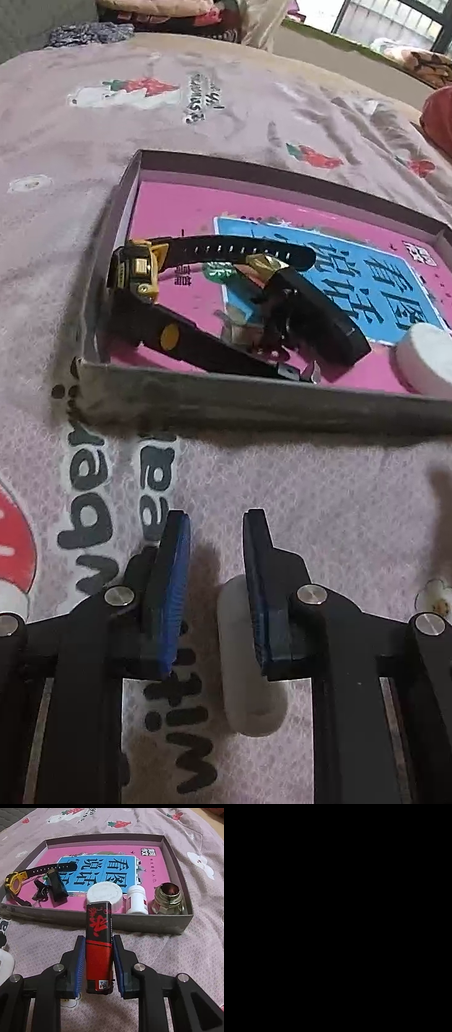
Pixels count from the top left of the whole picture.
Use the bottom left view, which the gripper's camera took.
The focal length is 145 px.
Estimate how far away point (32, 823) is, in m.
0.521
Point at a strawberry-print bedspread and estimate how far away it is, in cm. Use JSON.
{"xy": [171, 961], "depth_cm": 13.3}
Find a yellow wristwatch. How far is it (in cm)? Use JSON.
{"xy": [14, 881], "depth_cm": 22.9}
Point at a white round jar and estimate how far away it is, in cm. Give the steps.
Location: (104, 893)
Endpoints: (88, 889), (122, 901)
Apparent size = √((122 − 88)² + (901 − 889)²) = 36 px
True size ≈ 5.0 cm
Depth = focal length × true size / apparent size = 145 × 5.0 / 36 = 20.1 cm
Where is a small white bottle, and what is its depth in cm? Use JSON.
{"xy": [136, 900], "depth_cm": 16.6}
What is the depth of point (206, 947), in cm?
13.7
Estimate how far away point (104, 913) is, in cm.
12.0
